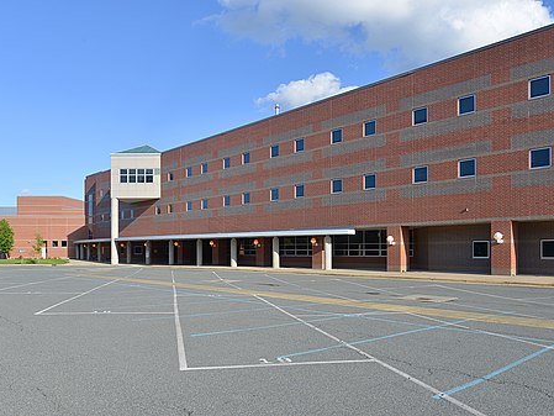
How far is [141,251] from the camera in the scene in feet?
234

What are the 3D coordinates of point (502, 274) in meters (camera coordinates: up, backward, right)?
(-3.72, -29.54, 12.61)

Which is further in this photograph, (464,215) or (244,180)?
(244,180)

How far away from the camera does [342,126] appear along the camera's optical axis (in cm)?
4063

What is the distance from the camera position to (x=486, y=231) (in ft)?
107

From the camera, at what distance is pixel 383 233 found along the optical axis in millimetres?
39496

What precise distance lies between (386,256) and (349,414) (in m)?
32.9

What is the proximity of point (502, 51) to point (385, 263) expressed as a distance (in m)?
16.5

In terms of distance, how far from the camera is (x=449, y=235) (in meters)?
34.8

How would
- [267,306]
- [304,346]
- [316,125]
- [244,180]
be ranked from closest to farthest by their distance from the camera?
1. [304,346]
2. [267,306]
3. [316,125]
4. [244,180]

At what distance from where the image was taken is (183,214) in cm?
6014

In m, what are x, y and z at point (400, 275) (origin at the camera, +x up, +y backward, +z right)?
(-3.99, -31.18, 7.25)

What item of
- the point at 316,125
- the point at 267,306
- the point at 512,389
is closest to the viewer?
the point at 512,389

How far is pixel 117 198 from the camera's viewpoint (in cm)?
6475

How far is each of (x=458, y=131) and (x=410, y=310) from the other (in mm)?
20545

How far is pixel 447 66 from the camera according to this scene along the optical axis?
109 feet

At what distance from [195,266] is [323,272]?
22.2m

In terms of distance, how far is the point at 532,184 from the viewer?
28746 millimetres

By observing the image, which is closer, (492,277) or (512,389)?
(512,389)

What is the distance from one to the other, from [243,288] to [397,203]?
1587 centimetres

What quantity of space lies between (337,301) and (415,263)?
21.4m

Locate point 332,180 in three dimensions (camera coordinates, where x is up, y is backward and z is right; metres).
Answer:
(2.12, -41.45, 4.33)

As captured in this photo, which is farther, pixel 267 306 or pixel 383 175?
pixel 383 175
